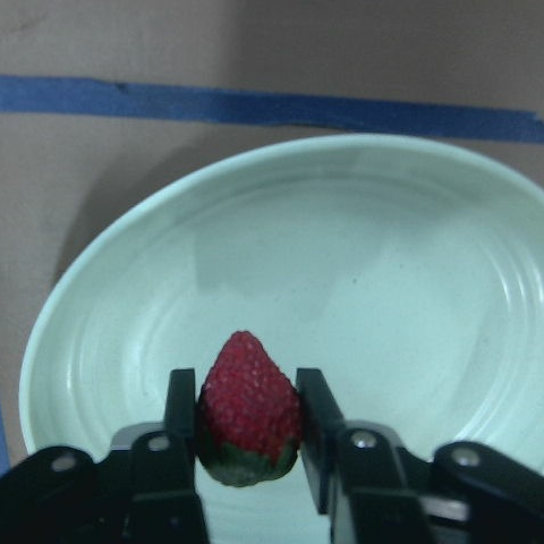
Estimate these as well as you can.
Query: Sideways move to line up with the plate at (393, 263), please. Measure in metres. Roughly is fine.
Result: That's 0.05 m to the right.
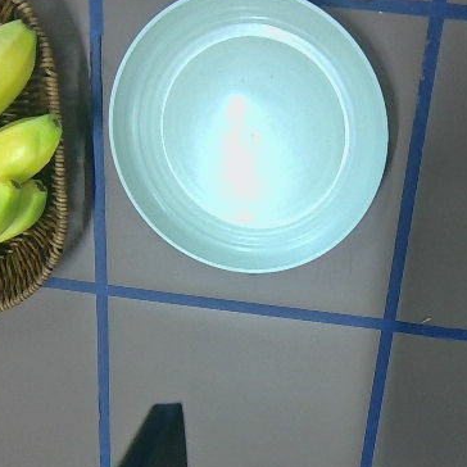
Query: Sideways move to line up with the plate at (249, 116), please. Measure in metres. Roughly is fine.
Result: That's 0.07 m to the left.
